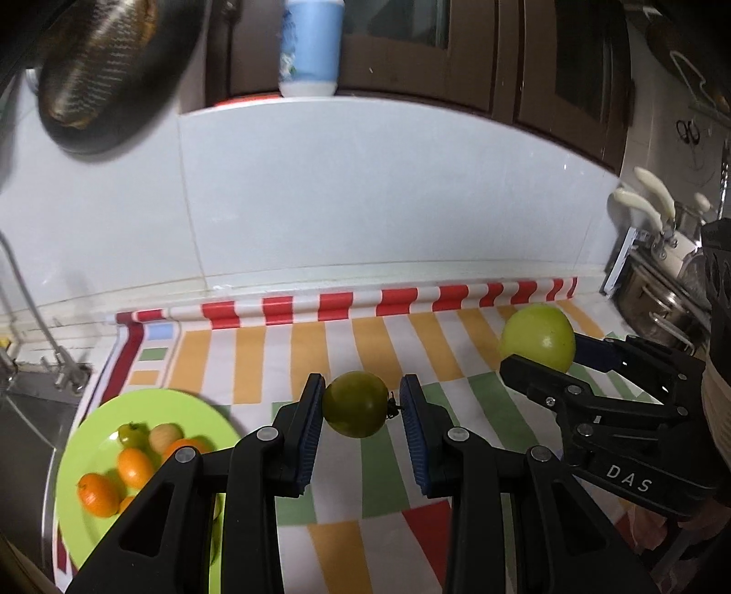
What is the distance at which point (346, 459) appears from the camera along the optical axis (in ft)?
0.663

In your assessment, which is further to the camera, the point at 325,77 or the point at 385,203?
the point at 385,203

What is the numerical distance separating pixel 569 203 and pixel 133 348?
64.5 cm

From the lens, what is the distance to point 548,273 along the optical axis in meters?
0.387

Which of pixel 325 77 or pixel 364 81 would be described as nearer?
pixel 325 77

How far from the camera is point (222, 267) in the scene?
0.289 meters

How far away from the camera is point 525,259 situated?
370 millimetres

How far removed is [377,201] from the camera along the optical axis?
280 millimetres

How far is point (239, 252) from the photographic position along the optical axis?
0.929ft

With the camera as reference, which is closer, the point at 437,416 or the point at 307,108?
the point at 437,416

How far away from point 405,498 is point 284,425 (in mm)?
150

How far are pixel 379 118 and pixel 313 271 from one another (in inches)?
7.19

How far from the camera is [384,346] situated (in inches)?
12.08

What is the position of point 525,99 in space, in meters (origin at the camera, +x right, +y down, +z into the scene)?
(0.238, -0.308, 0.269)

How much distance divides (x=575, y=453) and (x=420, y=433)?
0.205ft

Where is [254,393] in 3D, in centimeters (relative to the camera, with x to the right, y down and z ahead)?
(-10.2, 7.9, 24.6)

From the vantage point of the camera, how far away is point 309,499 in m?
0.173

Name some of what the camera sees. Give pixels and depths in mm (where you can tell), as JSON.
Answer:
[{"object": "lime green plate", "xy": [92, 416]}, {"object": "small dark green tomato", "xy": [355, 403], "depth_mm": 100}, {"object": "striped mat", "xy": [411, 338], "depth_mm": 318}]
